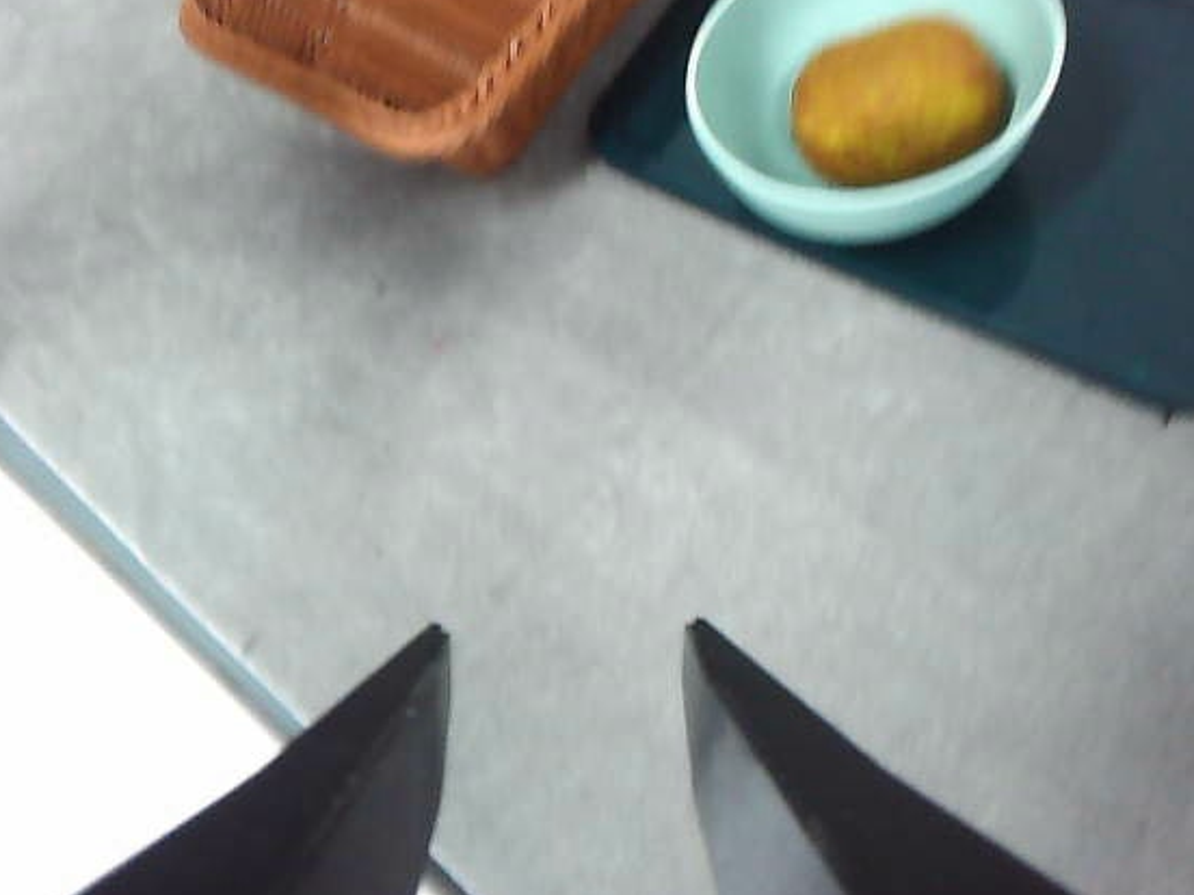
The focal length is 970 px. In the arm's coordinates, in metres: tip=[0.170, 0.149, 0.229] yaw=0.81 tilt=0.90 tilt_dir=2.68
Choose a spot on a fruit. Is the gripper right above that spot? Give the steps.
Fruit: pixel (896, 100)
Where the gripper would land: (796, 816)
Error right in the image: about 0.062 m
Error up in the image: about 0.219 m
Image right, in the arm's axes = (cos(yaw), sin(yaw)) = (cos(0.81), sin(0.81)) = (0.689, 0.724)
Image up, in the arm's axes = (-sin(yaw), cos(yaw)) = (-0.724, 0.689)
Move = error right * image right + error up * image up = 0.062 * (0.689, 0.724) + 0.219 * (-0.724, 0.689) = (-0.116, 0.196) m
New position = tip + move = (0.170, 0.149) + (-0.116, 0.196) = (0.054, 0.345) m
Distance to move = sqrt((-0.116)^2 + 0.196^2) = 0.228 m
Lined up (within 0.02 m)? 0.228 >= 0.02, so no
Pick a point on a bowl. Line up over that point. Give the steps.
Bowl: pixel (762, 35)
Where the gripper would land: (796, 816)
Error right in the image: about 0.021 m (measured parallel to the ground, though from here the point appears left of the landing spot)
Error up in the image: about 0.271 m
Image right, in the arm's axes = (cos(yaw), sin(yaw)) = (cos(0.81), sin(0.81)) = (0.689, 0.724)
Image up, in the arm's axes = (-sin(yaw), cos(yaw)) = (-0.724, 0.689)
Move = error right * image right + error up * image up = 0.021 * (0.689, 0.724) + 0.271 * (-0.724, 0.689) = (-0.182, 0.202) m
New position = tip + move = (0.170, 0.149) + (-0.182, 0.202) = (-0.012, 0.351) m
Distance to move = sqrt((-0.182)^2 + 0.202^2) = 0.272 m
Lined up already (within 0.02 m)? 0.272 >= 0.02, so no
